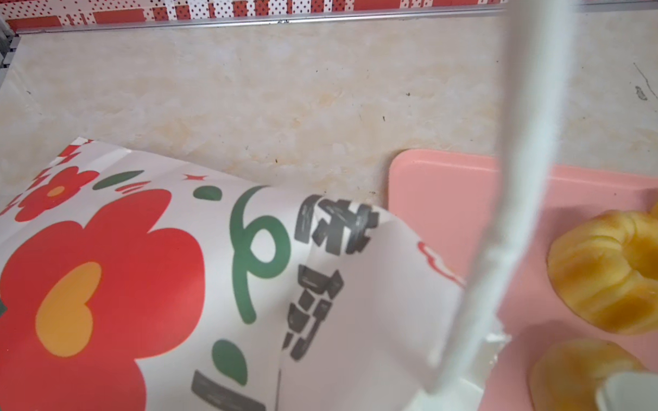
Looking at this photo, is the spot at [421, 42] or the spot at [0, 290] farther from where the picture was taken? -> It would be the spot at [421, 42].
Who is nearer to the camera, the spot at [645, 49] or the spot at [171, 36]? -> Going with the spot at [171, 36].
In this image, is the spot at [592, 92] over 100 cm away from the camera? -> no
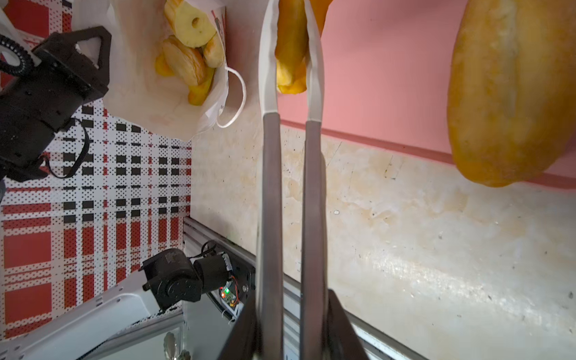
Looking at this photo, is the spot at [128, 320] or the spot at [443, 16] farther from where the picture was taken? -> It would be the spot at [128, 320].
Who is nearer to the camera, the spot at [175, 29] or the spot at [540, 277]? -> Going with the spot at [540, 277].
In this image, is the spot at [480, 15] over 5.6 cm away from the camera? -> yes
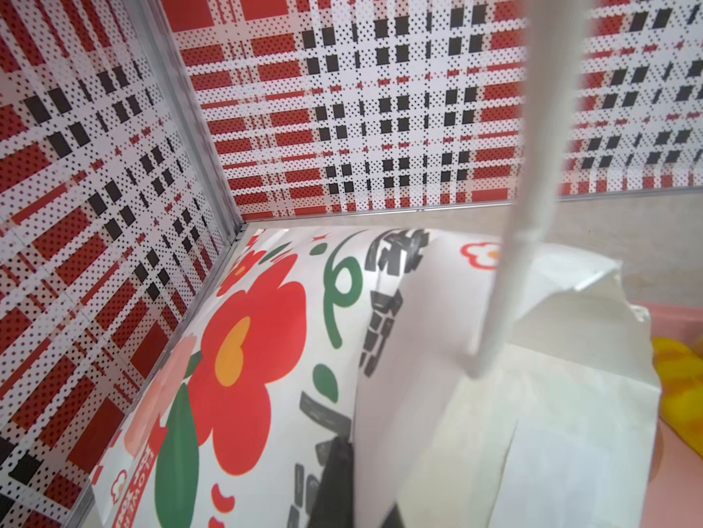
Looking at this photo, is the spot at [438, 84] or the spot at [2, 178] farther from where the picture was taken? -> It would be the spot at [438, 84].
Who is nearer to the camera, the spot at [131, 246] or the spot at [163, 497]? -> Going with the spot at [163, 497].
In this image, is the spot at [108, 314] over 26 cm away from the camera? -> yes
